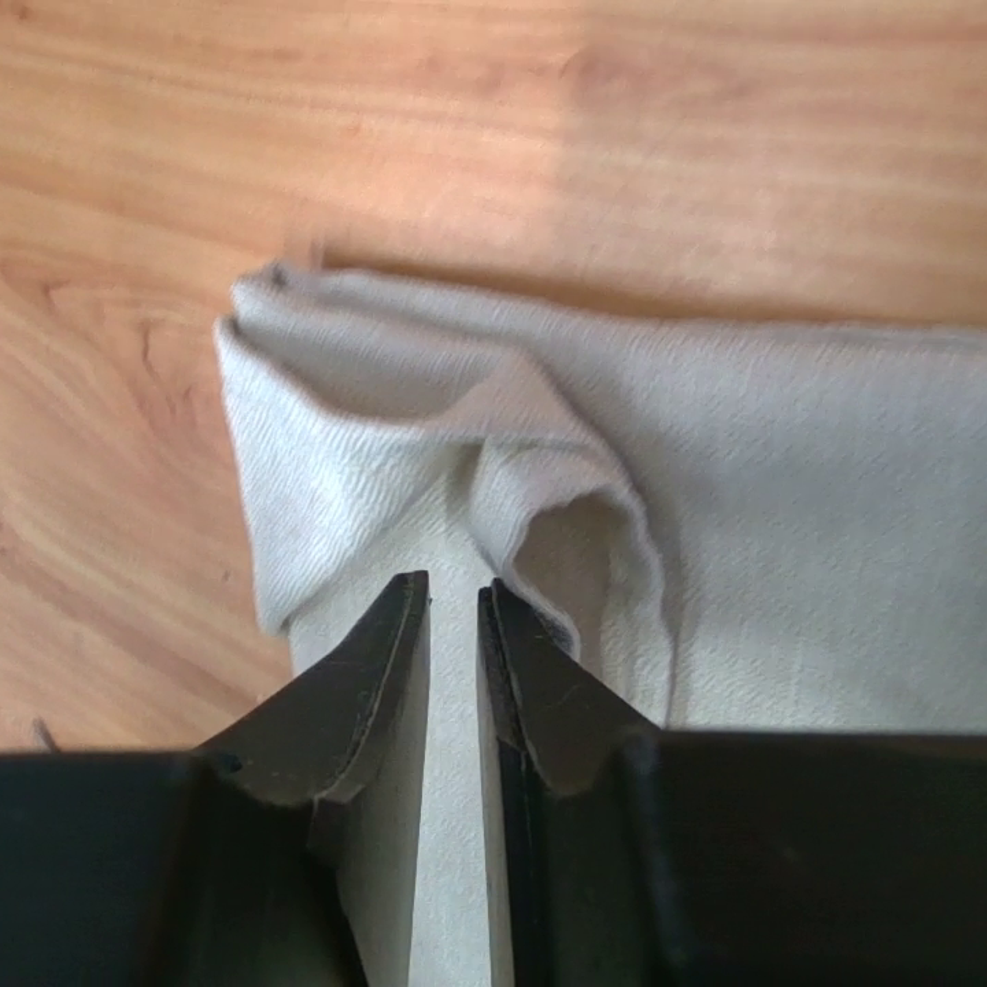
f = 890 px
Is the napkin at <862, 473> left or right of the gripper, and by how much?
Right by 5.8 cm.

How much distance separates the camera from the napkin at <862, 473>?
12.4 cm.

